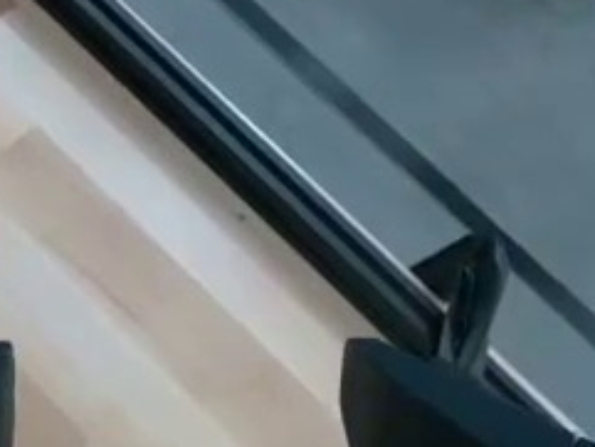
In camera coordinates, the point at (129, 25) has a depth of 38 centimeters.
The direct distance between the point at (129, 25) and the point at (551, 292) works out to 158 centimeters.
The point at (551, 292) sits 183 centimeters from the camera.
